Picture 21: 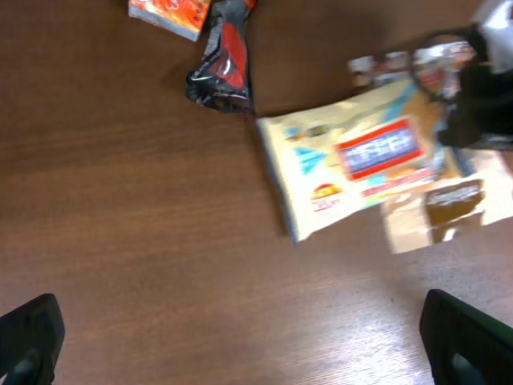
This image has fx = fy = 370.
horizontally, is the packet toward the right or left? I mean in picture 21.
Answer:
Left
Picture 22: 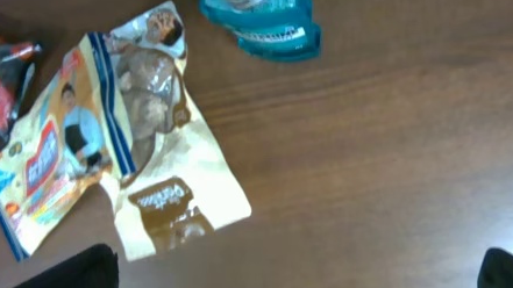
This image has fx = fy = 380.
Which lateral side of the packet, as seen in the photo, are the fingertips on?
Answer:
Right
